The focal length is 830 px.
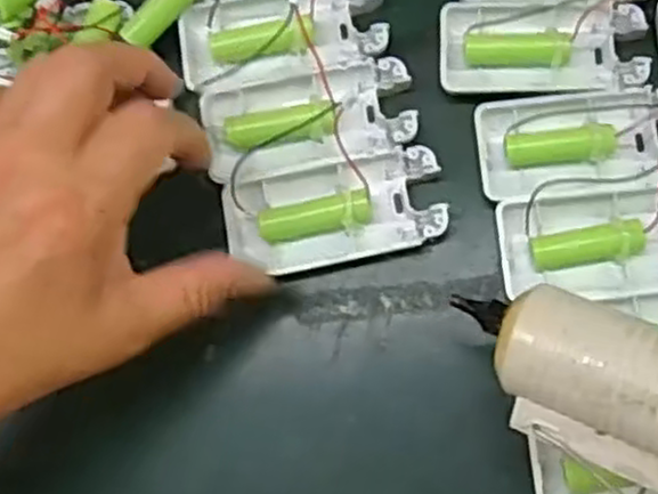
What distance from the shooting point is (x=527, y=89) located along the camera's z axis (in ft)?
1.19

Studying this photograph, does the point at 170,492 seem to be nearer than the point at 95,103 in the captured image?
No

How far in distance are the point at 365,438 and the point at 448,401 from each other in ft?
0.12

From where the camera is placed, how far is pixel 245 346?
1.235 ft

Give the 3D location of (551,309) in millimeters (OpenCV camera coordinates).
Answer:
(75, 21, 269)

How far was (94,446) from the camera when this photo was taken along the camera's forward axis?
0.38m

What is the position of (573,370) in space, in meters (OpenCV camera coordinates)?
(0.078, 0.039, 0.259)

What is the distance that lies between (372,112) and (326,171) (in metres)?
0.04

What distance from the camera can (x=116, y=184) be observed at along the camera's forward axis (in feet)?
0.98

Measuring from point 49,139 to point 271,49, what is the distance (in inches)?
4.81

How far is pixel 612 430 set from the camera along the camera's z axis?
257mm

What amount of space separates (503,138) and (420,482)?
151mm

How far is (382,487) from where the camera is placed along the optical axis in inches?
13.93

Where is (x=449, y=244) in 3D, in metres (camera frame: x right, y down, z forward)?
(0.056, -0.001, 0.368)

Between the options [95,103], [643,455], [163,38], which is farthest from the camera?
[163,38]

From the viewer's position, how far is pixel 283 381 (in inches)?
14.55

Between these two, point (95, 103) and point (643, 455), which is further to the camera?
point (95, 103)

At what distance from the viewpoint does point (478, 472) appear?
34.7cm

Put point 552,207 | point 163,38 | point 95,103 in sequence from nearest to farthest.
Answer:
point 95,103
point 552,207
point 163,38

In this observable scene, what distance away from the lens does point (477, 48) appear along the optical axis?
0.37 metres

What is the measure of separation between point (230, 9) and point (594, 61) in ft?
0.57

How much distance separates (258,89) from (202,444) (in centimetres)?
15.7
